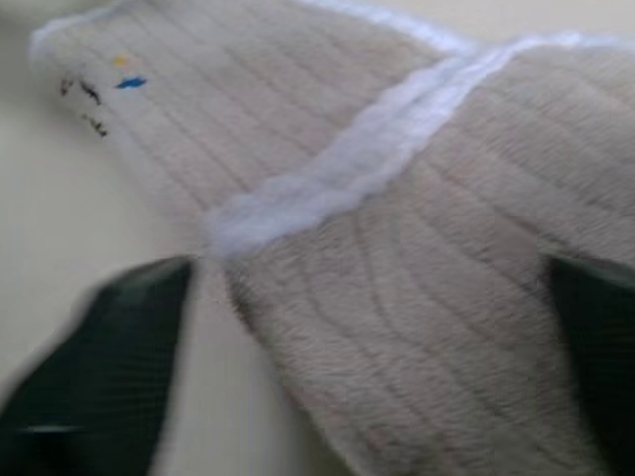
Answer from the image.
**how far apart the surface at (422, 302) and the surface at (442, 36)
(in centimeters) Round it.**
10 centimeters.

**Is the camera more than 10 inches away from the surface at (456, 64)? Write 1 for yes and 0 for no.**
0

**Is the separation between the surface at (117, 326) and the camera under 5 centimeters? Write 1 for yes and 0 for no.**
0

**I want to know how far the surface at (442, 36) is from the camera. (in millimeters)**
165 millimeters.

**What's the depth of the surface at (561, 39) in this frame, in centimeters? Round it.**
14 centimeters.

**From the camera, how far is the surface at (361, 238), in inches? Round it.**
5 inches.

